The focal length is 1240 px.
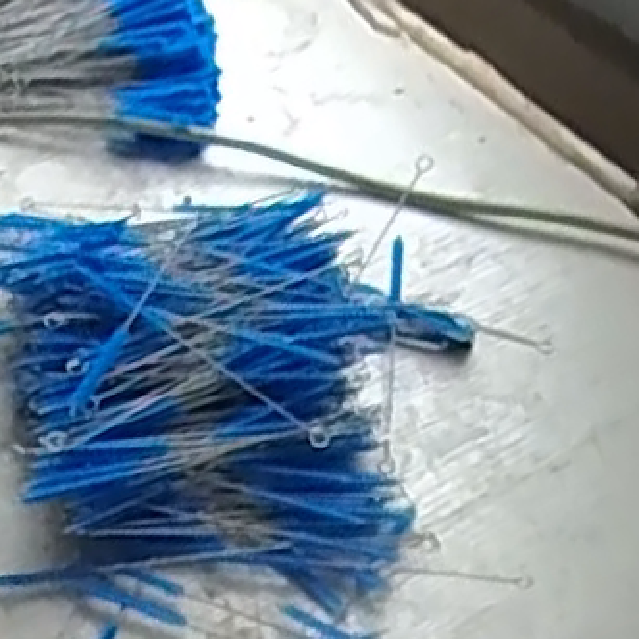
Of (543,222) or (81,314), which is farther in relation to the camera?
(543,222)

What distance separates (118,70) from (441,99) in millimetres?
190

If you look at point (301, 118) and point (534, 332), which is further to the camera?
point (301, 118)

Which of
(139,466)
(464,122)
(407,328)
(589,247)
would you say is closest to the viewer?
(139,466)

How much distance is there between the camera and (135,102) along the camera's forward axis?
0.690 meters

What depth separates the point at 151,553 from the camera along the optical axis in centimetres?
48.8

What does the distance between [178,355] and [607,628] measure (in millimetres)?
206

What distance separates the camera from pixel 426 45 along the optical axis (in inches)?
31.49

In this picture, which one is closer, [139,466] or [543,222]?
[139,466]

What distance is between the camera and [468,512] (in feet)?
1.748

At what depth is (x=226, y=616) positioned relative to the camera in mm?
482

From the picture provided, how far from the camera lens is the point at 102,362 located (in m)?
0.506

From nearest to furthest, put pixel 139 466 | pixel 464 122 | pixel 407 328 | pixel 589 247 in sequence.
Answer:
pixel 139 466 → pixel 407 328 → pixel 589 247 → pixel 464 122

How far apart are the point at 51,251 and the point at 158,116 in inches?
6.55

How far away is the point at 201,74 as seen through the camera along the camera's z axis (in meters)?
0.702

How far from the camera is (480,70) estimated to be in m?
0.780

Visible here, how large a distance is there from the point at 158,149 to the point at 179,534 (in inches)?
10.52

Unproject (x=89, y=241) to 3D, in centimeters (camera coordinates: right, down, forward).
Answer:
(-10.1, -3.4, 54.1)

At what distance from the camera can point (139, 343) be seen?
1.687ft

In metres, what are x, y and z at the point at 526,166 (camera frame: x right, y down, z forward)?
(0.113, -0.083, 0.707)

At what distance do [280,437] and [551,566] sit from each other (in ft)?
0.409

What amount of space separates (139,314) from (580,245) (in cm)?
26.1

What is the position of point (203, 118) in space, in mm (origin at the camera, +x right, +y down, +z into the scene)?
(-65, -111, 693)
